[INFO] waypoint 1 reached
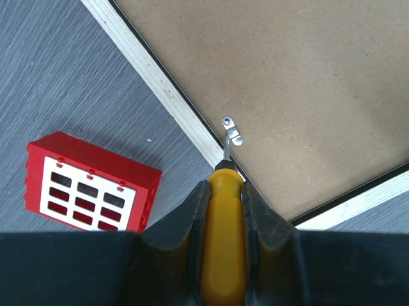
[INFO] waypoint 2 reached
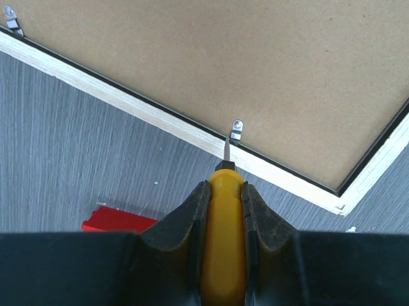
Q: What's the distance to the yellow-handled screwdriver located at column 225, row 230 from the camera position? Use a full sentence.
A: The z-distance from the camera to the yellow-handled screwdriver located at column 225, row 230 is 10.0 centimetres.
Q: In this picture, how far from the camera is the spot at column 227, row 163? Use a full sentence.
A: Along the camera's viewing axis, the spot at column 227, row 163 is 15.1 centimetres out.
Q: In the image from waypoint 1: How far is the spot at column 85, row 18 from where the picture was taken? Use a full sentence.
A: The image puts the spot at column 85, row 18 at a depth of 20.5 centimetres.
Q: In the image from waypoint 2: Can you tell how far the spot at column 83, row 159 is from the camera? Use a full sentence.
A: From where the picture was taken, the spot at column 83, row 159 is about 27.1 centimetres away.
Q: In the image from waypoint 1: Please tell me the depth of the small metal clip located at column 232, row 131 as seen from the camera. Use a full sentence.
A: The range from the camera to the small metal clip located at column 232, row 131 is 20.3 centimetres.
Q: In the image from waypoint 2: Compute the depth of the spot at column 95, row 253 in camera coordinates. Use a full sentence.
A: In camera coordinates, the spot at column 95, row 253 has a depth of 3.4 centimetres.
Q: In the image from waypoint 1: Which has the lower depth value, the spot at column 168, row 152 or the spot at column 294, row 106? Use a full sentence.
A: Of the spot at column 168, row 152 and the spot at column 294, row 106, the lower depth value goes to the spot at column 294, row 106.
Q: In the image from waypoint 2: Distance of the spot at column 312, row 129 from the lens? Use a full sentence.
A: Along the camera's viewing axis, the spot at column 312, row 129 is 20.8 centimetres out.
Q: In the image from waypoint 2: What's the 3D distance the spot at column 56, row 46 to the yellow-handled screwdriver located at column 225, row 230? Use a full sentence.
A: Measured point to point, the spot at column 56, row 46 and the yellow-handled screwdriver located at column 225, row 230 are 20.9 centimetres apart.
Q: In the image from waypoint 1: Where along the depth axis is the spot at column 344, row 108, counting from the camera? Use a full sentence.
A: The spot at column 344, row 108 lies at roughly 18.1 centimetres from the camera.
